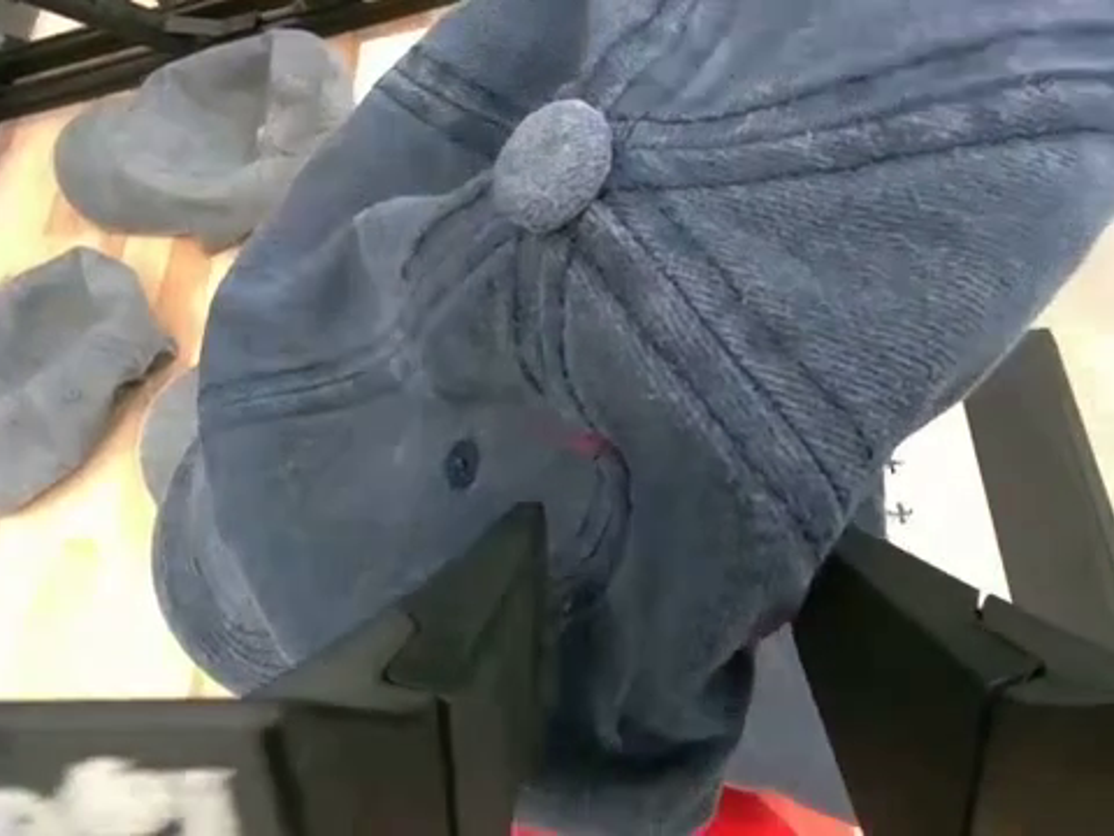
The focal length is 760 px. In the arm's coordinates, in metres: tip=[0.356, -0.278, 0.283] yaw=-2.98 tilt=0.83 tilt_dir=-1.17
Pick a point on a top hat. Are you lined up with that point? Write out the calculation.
Top hat: at (660, 303)
Where the gripper would land if lowered straight down: (680, 546)
Gap right in the picture ≈ 0.004 m
Gap up in the picture ≈ 0.019 m
Picture right, in the arm's axes = (cos(yaw), sin(yaw)) = (cos(-2.98), sin(-2.98)) = (-0.987, -0.161)
Picture up, in the arm's axes = (-sin(yaw), cos(yaw)) = (0.161, -0.987)
Move = gap right · picture right + gap up · picture up = 0.004 · (-0.987, -0.161) + 0.019 · (0.161, -0.987) = (-0.001, -0.019) m
Target = tip + move = (0.356, -0.278) + (-0.001, -0.019) = (0.355, -0.297) m
Length of the move = √((-0.001)² + (-0.019)²) = 0.019 m
Lined up (within 0.02 m)? 0.019 < 0.02, so yes
